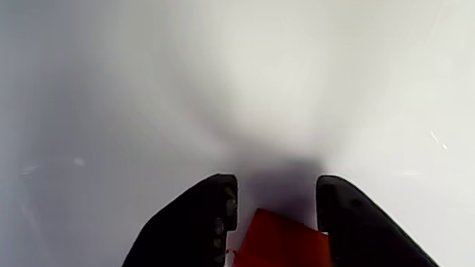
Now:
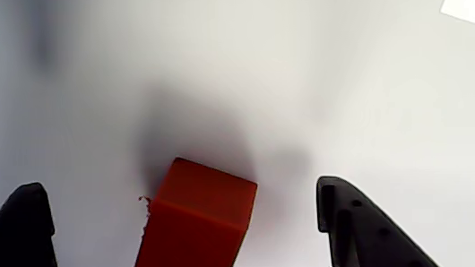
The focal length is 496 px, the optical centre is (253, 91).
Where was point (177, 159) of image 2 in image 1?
[258, 210]
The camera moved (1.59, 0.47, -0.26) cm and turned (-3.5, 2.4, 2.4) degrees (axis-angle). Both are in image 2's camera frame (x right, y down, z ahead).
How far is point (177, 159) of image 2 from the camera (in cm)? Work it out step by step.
Match in image 1: (258, 210)
Lens distortion: small
With the camera's turn undone = (258, 210) rotated by (3.5, -2.4, -2.4) degrees = (242, 179)
Shift in x = 242 - 177 = 65 px
Pixels from centre = 242 - 253 = -11 px
Depth = (focal length × move right - pixels from centre × move ahead) / shift = (496 × 1.59 - (-11) × (-0.26)) / 65 = (788.64 - 2.86) / 65 = 785.78 / 65 = 12.1 cm
